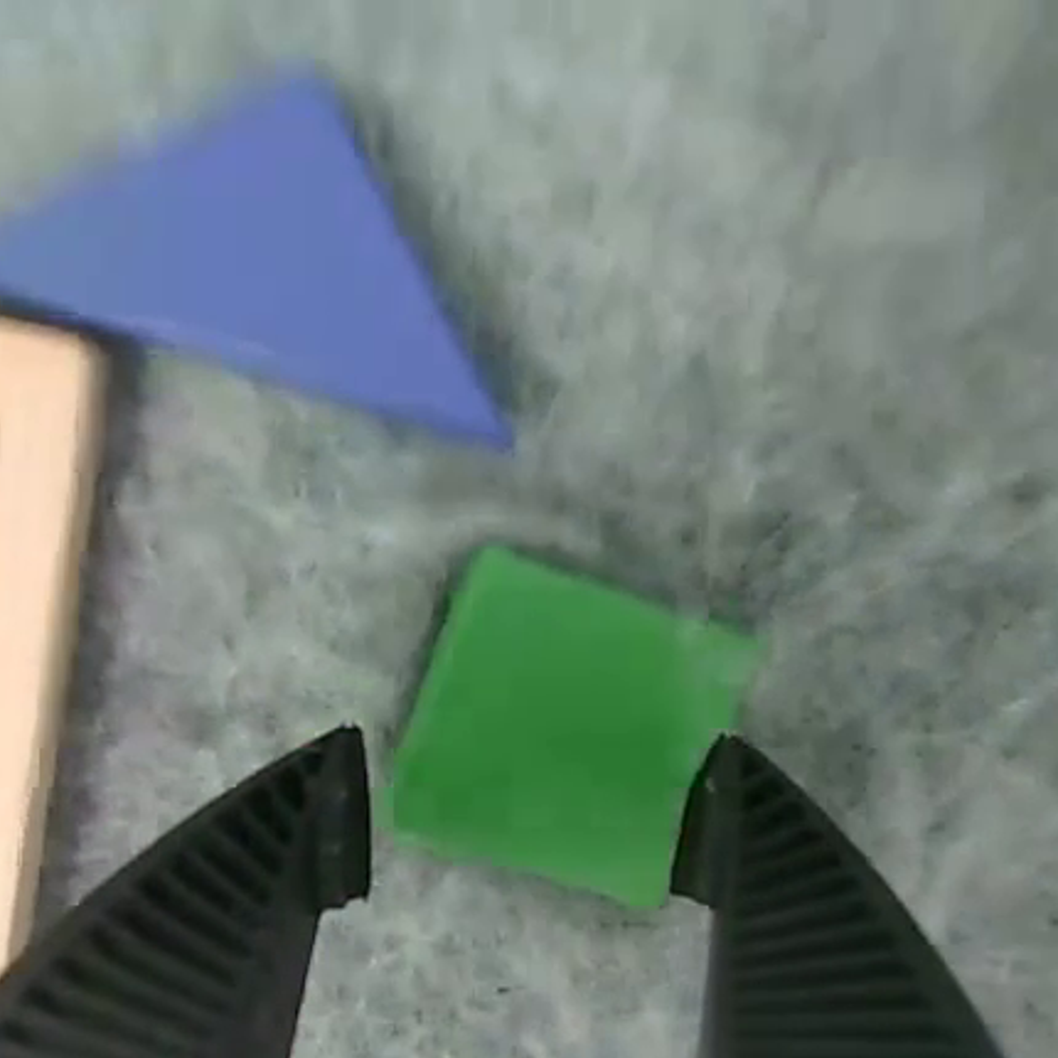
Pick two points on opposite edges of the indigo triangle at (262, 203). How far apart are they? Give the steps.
Physical size ~ 3.4 cm
Edge pixels: (217, 359), (303, 66)
Size in the image = sqrt((303 - 217)**2 + (359 - 66)**2) = 305 px
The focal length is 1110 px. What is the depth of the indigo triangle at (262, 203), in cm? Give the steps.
Distance from the camera = focal length * physical size / size in the image = 1110 * 3.4 / 305 = 12.4 cm
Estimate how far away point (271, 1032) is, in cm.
9.6
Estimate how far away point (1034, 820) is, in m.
0.151
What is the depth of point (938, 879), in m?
0.151
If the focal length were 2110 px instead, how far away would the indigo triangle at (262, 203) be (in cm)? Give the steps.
Distance from the camera = focal length * physical size / size in the image = 2110 * 3.4 / 305 = 23.5 cm
